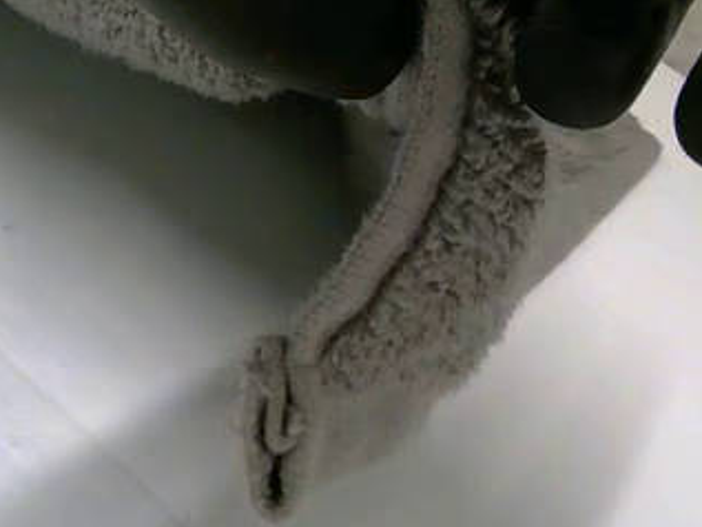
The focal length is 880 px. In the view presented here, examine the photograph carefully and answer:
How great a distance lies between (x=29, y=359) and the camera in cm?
18.6

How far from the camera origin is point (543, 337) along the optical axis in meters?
0.27

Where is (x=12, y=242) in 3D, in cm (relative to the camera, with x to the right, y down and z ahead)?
(-7.5, -0.5, 20.6)

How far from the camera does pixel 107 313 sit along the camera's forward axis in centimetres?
20.2

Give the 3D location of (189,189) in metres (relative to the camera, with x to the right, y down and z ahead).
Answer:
(-0.043, -0.021, 0.245)

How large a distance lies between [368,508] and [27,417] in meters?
0.07

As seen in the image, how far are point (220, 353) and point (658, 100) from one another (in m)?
0.42

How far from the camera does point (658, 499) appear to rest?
0.24 m

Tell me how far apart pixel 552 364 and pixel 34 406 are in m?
0.14

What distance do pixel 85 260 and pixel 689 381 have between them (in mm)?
195

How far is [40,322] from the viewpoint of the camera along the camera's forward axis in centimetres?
19.3

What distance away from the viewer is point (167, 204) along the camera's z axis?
23.7 centimetres

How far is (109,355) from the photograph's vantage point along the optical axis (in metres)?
0.19

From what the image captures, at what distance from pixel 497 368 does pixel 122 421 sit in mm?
106

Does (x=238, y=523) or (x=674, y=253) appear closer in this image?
(x=238, y=523)

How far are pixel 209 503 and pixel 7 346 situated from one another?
51 mm

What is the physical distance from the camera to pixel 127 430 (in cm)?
18.2

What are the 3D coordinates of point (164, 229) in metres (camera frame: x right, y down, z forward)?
(-0.047, -0.009, 0.230)

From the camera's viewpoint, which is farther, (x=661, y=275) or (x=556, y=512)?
(x=661, y=275)

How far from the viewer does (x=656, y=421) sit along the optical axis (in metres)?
0.26
